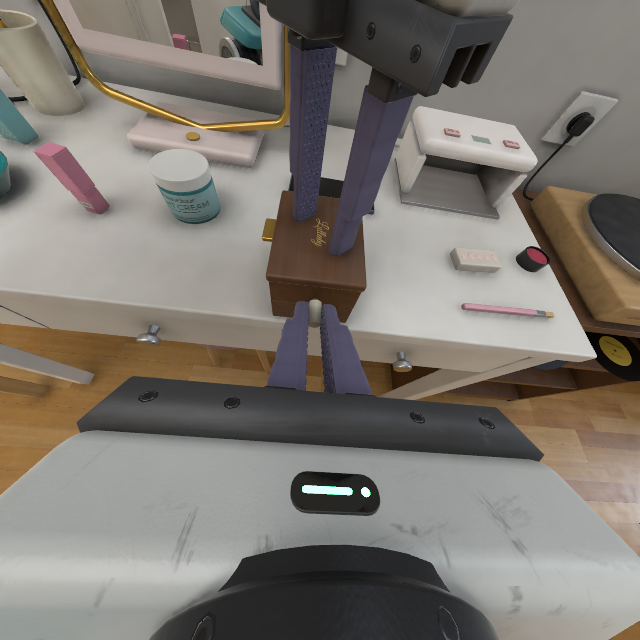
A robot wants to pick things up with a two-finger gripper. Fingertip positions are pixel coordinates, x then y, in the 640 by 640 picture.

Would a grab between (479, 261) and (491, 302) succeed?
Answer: No

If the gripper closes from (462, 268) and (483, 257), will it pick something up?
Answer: No

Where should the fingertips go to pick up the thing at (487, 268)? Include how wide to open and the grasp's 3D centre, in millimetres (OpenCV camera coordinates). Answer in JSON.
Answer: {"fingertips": [[466, 244], [478, 282]], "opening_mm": 76, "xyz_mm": [238, -90, 354]}

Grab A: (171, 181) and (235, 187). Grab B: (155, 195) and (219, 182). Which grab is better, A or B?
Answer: B

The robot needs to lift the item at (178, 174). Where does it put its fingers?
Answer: [[152, 194], [222, 182]]

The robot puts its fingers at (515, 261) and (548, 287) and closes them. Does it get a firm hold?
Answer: No

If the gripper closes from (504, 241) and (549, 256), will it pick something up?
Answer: No

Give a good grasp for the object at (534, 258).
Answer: [[514, 249], [545, 274]]

